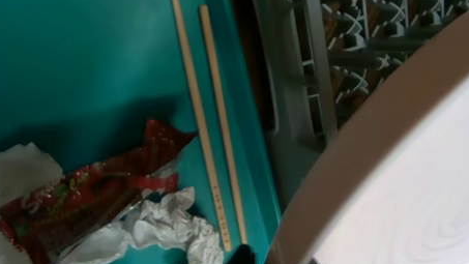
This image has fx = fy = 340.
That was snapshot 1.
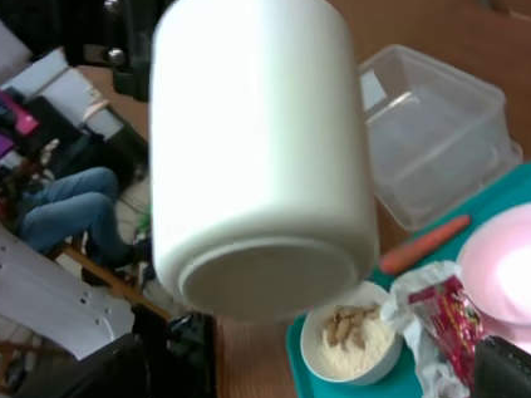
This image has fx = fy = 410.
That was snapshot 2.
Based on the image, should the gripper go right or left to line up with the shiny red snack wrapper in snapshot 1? left
